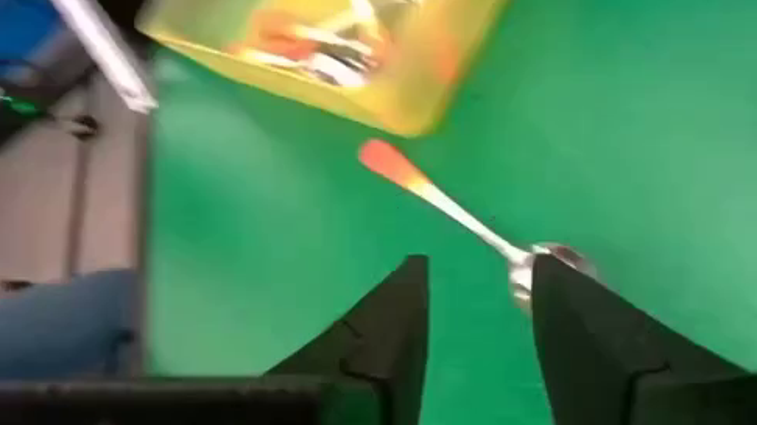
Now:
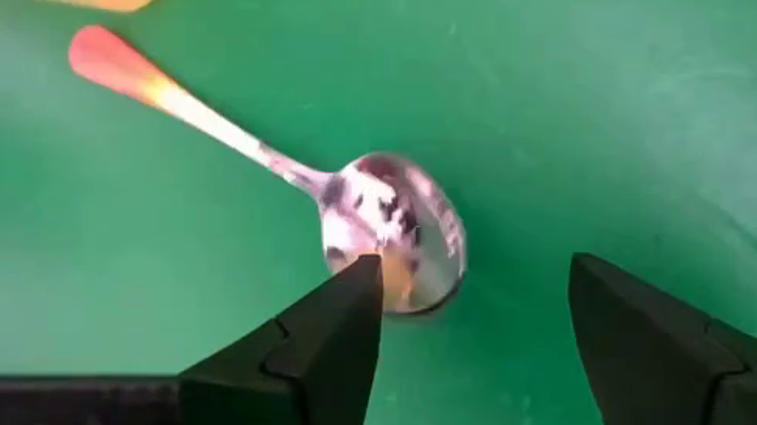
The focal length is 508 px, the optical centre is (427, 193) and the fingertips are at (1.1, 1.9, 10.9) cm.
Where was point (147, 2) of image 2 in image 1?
[420, 134]
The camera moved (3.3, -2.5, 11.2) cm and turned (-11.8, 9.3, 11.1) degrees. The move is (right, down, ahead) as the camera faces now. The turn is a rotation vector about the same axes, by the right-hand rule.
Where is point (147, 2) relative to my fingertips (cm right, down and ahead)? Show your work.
Same point in image 1: (420, 134)
Lens distortion: small
Without the rotation = (420, 134) rotated by (11.8, -9.3, -11.1) degrees = (312, 33)
Parallax in x = 312 - 147 = 165 px
Pixels from centre = 312 - 427 = -115 px
Depth = (focal length × move right - pixels from centre × move ahead) / parallax = (508 × 3.3 - (-115) × 11.2) / 165 = (1676.4 - (-1288)) / 165 = 2964.4 / 165 = 18.0 cm
Right of the camera ≈ -10.1 cm
Down from the camera ≈ -6.9 cm
From the fingertips = (right, down, depth) - fingertips = (-10.1, -6.9, 18.0) - (1.1, 1.9, 10.9) = (-11.2, -8.8, 7.1) cm
Would closing now pinch that exact spot? no
